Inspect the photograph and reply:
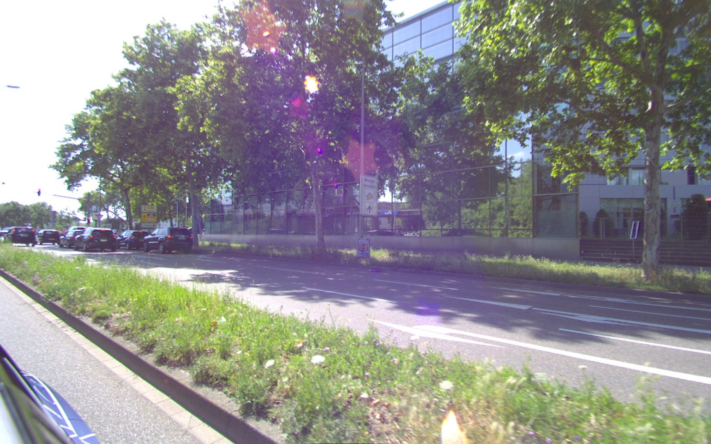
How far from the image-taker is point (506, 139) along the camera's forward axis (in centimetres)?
1708

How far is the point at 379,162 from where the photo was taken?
20.6 m

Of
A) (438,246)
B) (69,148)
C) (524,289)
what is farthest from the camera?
(69,148)

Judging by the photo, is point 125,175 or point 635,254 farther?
point 125,175

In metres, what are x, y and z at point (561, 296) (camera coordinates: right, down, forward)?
(5.32, 1.85, 9.30)

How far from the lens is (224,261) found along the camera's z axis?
786 inches

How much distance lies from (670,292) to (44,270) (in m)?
16.2

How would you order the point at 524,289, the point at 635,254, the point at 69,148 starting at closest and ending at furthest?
1. the point at 524,289
2. the point at 635,254
3. the point at 69,148

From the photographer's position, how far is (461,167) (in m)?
30.0

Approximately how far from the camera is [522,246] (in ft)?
72.1

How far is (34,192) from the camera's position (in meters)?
41.8

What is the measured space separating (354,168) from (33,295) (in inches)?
585

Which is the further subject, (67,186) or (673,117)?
(67,186)

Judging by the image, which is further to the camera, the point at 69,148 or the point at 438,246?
the point at 69,148

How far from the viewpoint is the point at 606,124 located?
1159 centimetres

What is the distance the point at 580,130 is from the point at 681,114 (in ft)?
9.49

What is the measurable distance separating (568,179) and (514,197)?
683cm

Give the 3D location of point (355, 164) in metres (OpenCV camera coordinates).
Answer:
(0.34, -3.56, 24.10)

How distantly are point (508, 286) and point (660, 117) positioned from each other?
6610 millimetres

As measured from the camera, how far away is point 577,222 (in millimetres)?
20160

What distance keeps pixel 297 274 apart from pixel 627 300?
9780mm

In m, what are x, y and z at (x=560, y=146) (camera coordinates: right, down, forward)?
(8.43, -2.91, 14.83)

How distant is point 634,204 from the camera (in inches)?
1463
